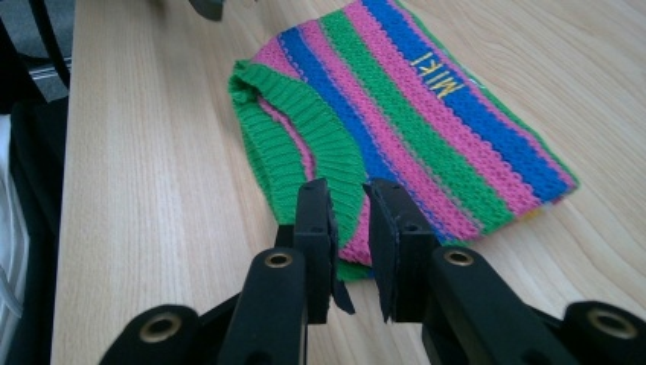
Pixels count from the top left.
Input: Pixel (67,336) is it farther from camera than pixel (527,116)?
A) No
B) Yes
Output: A
Input: Pixel (281,73) is it farther from camera than pixel (175,234)?
A) Yes
B) No
Output: A
Input: How far does pixel (87,242) lie from the point of view of this shot?
A) 15.5 cm
B) 24.1 cm
Output: A
